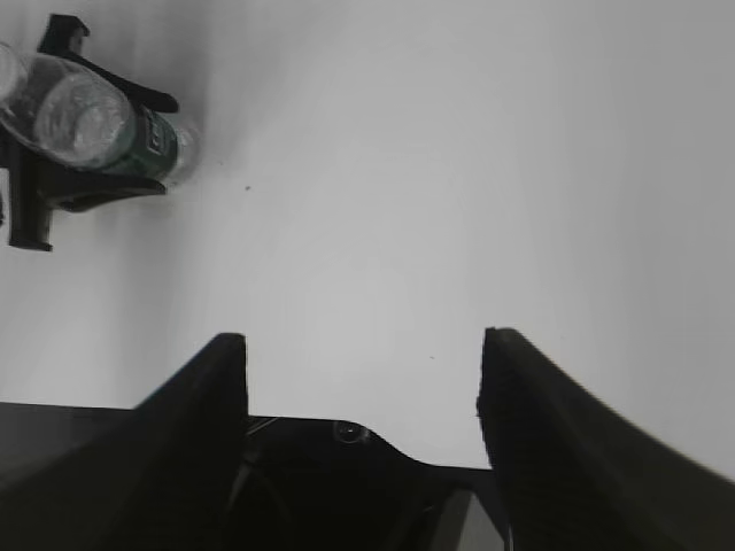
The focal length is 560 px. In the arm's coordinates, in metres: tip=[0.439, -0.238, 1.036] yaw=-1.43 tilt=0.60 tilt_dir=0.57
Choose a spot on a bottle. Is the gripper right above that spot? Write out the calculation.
Bottle: at (60, 108)
Where the gripper would land: (466, 333)
Gap right in the picture: about -0.209 m
Gap up in the picture: about 0.129 m
Picture right, in the arm's axes = (cos(yaw), sin(yaw)) = (cos(-1.43), sin(-1.43)) = (0.140, -0.990)
Picture up, in the arm's axes = (-sin(yaw), cos(yaw)) = (0.990, 0.140)
Move = gap right * picture right + gap up * picture up = -0.209 * (0.140, -0.990) + 0.129 * (0.990, 0.140) = (0.098, 0.225) m
Goal = tip + move = (0.439, -0.238) + (0.098, 0.225) = (0.537, -0.013) m
Distance to move = sqrt(0.098^2 + 0.225^2) = 0.245 m
Lined up (within 0.02 m)? 0.245 >= 0.02, so no
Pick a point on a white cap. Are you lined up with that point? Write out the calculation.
White cap: at (12, 66)
Where the gripper would land: (466, 333)
Gap right in the picture: about -0.204 m
Gap up in the picture: about 0.136 m
Picture right, in the arm's axes = (cos(yaw), sin(yaw)) = (cos(-1.43), sin(-1.43)) = (0.140, -0.990)
Picture up, in the arm's axes = (-sin(yaw), cos(yaw)) = (0.990, 0.140)
Move = gap right * picture right + gap up * picture up = -0.204 * (0.140, -0.990) + 0.136 * (0.990, 0.140) = (0.106, 0.221) m
Goal = tip + move = (0.439, -0.238) + (0.106, 0.221) = (0.545, -0.017) m
Distance to move = sqrt(0.106^2 + 0.221^2) = 0.245 m
Lined up (within 0.02 m)? 0.245 >= 0.02, so no
